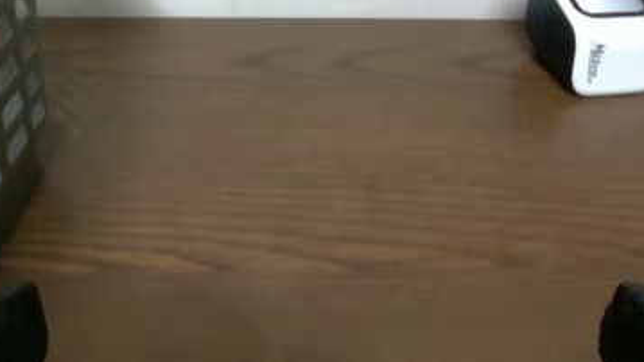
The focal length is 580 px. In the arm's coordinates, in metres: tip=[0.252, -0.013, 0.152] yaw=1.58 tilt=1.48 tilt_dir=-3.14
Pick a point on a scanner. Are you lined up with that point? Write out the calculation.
Scanner: at (598, 25)
Where the gripper would land if it went straight down: below the picture
Gap right in the picture ≈ 0.224 m
Gap up in the picture ≈ 0.365 m
Picture right, in the arm's axes = (cos(yaw), sin(yaw)) = (cos(1.58), sin(1.58)) = (-0.009, 1.000)
Picture up, in the arm's axes = (-sin(yaw), cos(yaw)) = (-1.000, -0.009)
Move = gap right × picture right + gap up × picture up = 0.224 × (-0.009, 1.000) + 0.365 × (-1.000, -0.009) = (-0.367, 0.221) m
Target = tip + move = (0.252, -0.013) + (-0.367, 0.221) = (-0.115, 0.208) m
Distance to move = √((-0.367)² + 0.221²) = 0.428 m
Lined up (within 0.02 m)? 0.428 ≥ 0.02, so no
